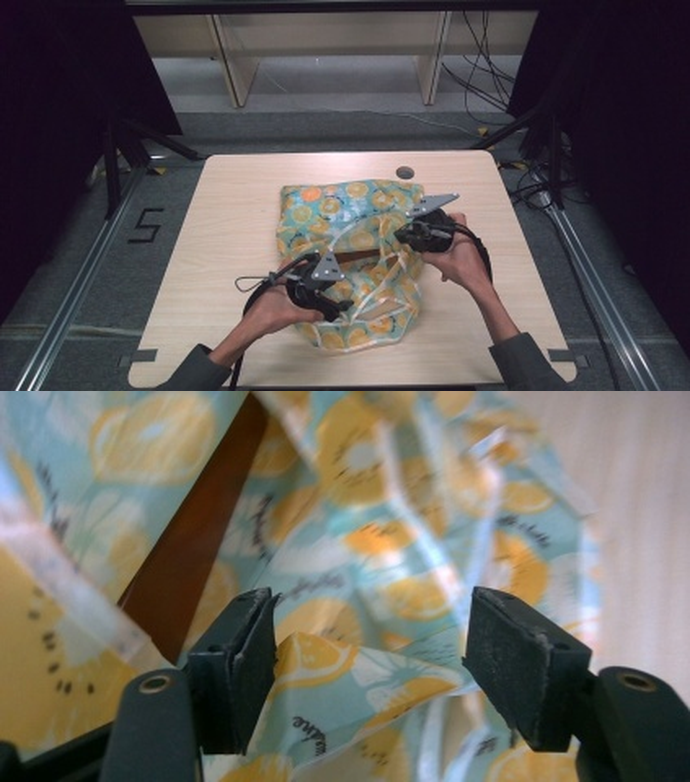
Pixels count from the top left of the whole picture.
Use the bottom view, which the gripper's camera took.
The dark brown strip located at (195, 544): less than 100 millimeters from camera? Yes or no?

no

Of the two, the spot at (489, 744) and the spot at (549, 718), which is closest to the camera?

the spot at (549, 718)

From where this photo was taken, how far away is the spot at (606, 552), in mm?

about 176 millimeters

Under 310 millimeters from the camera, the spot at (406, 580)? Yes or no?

yes

